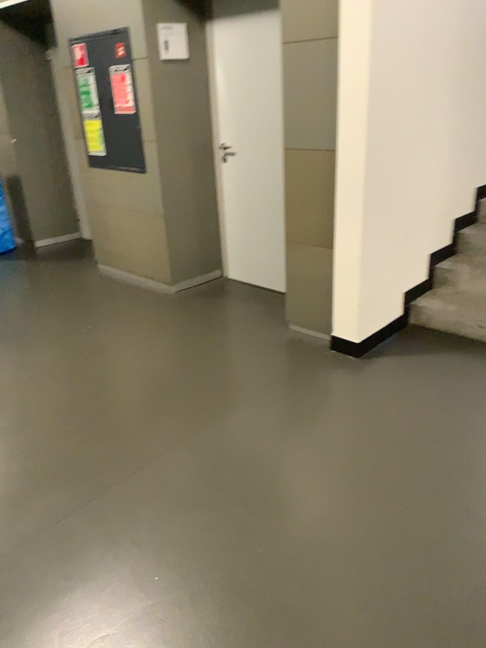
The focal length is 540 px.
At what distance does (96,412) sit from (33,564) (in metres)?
0.87

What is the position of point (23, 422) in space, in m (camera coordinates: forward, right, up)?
(2.50, -1.02, -0.49)

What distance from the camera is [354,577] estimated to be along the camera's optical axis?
1.65 m

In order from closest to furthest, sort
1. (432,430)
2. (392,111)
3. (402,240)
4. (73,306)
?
(432,430) < (392,111) < (402,240) < (73,306)

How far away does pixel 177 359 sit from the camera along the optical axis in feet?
9.90

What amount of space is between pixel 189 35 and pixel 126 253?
1.70 meters

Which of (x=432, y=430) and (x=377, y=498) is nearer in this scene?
(x=377, y=498)

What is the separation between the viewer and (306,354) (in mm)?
3000

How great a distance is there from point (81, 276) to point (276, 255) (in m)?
1.69

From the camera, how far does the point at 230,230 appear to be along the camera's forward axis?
13.7 feet

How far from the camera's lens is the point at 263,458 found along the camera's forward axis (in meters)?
2.19

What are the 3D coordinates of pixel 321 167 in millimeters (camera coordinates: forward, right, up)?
(2824, 419, 789)

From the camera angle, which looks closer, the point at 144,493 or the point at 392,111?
the point at 144,493

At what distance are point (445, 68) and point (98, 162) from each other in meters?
2.68

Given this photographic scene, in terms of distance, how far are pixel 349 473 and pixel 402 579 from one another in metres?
0.49

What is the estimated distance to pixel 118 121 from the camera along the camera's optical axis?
3.95 m

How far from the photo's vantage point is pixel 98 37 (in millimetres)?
3783

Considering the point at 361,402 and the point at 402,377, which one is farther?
the point at 402,377

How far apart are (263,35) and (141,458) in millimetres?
2727

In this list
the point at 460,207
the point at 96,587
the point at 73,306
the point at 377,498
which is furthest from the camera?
the point at 73,306

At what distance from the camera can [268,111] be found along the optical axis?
140 inches

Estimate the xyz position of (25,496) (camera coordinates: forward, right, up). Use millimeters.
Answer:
(2057, -831, -688)

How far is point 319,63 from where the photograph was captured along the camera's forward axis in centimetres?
261
